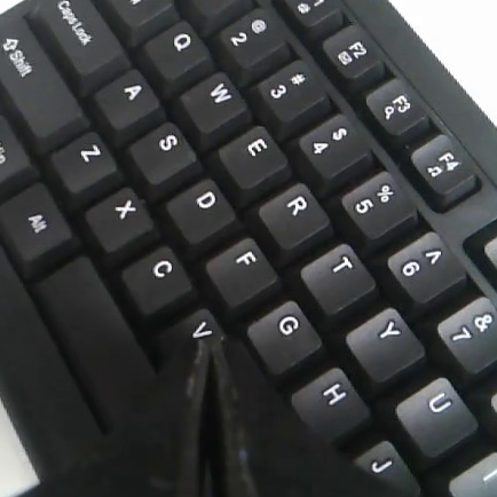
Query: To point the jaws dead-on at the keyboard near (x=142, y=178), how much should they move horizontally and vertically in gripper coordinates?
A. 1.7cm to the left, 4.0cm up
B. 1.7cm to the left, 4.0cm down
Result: A. 1.7cm to the left, 4.0cm up
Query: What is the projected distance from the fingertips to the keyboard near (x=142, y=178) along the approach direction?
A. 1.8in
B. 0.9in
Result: A. 1.8in
